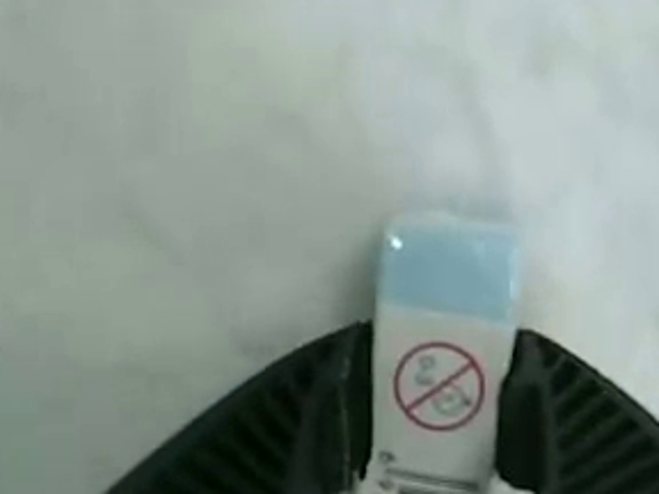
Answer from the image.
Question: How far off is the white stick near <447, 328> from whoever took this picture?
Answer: 5 inches

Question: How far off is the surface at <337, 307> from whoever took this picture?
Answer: 6 inches

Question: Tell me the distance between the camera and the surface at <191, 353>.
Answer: 6 inches

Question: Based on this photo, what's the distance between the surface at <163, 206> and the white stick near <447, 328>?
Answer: 2 inches

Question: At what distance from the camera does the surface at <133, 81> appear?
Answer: 6 inches

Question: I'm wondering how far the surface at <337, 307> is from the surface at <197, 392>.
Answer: 1 inch

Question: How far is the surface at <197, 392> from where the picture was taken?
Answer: 6 inches

